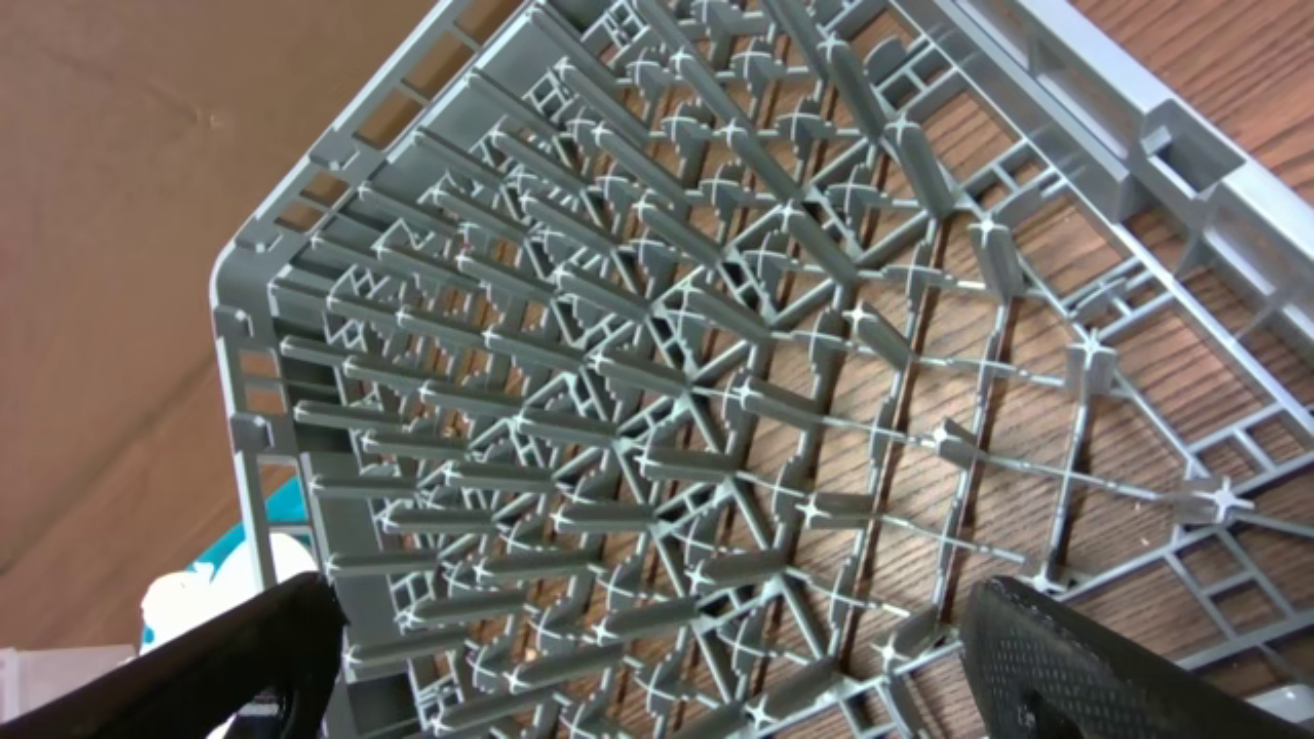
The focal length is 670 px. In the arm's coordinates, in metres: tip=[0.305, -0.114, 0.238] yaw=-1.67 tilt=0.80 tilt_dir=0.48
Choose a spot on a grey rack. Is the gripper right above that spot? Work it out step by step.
Grey rack: pixel (514, 300)
Where the gripper would land: (916, 547)
Offset right in the picture ≈ -0.241 m
Offset up in the picture ≈ 0.153 m
Picture right, in the arm's axes = (cos(yaw), sin(yaw)) = (cos(-1.67), sin(-1.67)) = (-0.099, -0.995)
Picture up, in the arm's axes = (-sin(yaw), cos(yaw)) = (0.995, -0.099)
Move = offset right × picture right + offset up × picture up = -0.241 × (-0.099, -0.995) + 0.153 × (0.995, -0.099) = (0.176, 0.225) m
Goal = tip + move = (0.305, -0.114) + (0.176, 0.225) = (0.481, 0.111) m
Distance to move = √(0.176² + 0.225²) = 0.286 m
Lined up (within 0.02 m)? 0.286 ≥ 0.02, so no
